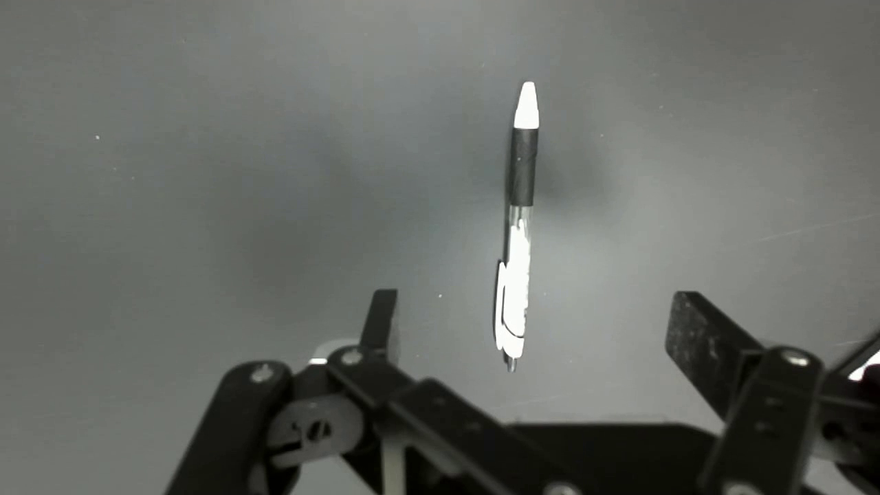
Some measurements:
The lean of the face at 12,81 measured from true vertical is 90°.
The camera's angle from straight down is 15°.
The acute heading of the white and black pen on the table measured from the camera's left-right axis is 88°.
